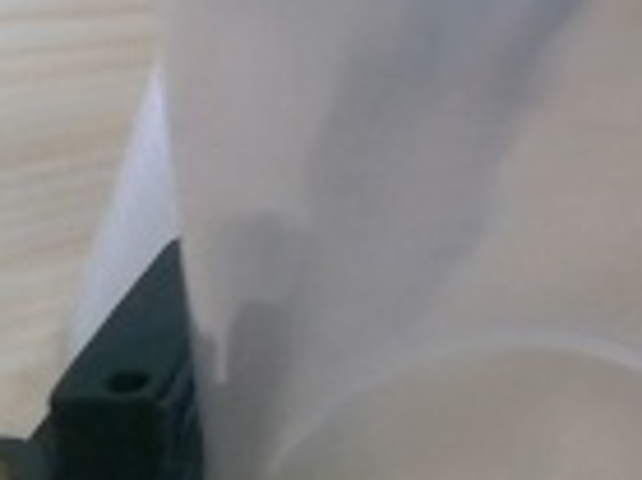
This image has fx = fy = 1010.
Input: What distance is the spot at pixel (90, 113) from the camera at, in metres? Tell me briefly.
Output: About 0.297 m from the camera.
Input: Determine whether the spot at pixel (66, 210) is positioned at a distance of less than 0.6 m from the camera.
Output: yes
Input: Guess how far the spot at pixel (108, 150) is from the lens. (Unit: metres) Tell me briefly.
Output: Close to 0.290 m.
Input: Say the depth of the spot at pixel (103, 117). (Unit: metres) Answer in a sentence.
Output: I'd say 0.298 m.
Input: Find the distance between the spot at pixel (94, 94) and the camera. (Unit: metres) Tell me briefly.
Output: Roughly 0.302 m.
